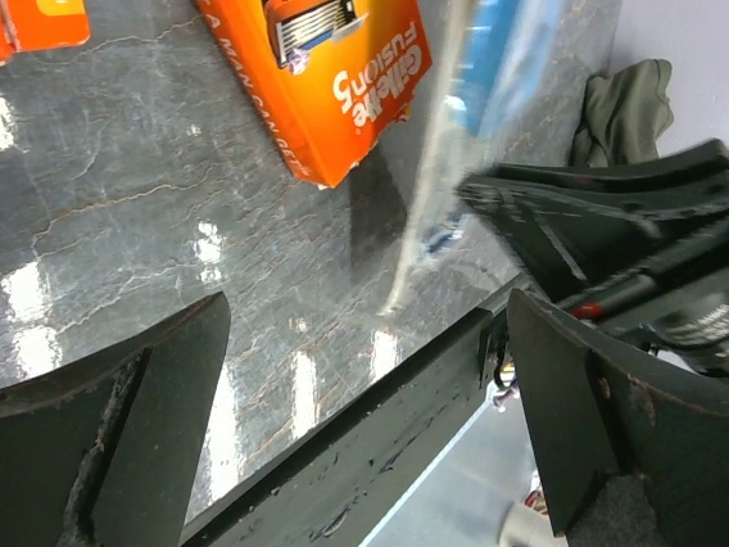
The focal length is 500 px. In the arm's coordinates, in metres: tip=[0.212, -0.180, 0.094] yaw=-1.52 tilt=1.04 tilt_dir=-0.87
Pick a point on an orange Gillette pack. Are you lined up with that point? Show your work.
Orange Gillette pack: pixel (309, 10)
Where the gripper would land if lowered vertically: (189, 245)
Gap right in the picture ~ 0.048 m
Gap up in the picture ~ 0.087 m
Picture right, in the arm's axes = (cos(yaw), sin(yaw)) = (cos(-1.52), sin(-1.52)) = (0.051, -0.999)
Picture up, in the arm's axes = (-sin(yaw), cos(yaw)) = (0.999, 0.051)
Move = gap right * picture right + gap up * picture up = 0.048 * (0.051, -0.999) + 0.087 * (0.999, 0.051) = (0.089, -0.044) m
New position = tip + move = (0.212, -0.180) + (0.089, -0.044) = (0.301, -0.224) m
Length of the move = sqrt(0.089**2 + (-0.044)**2) = 0.099 m
Lined up (within 0.02 m)? 0.099 >= 0.02, so no
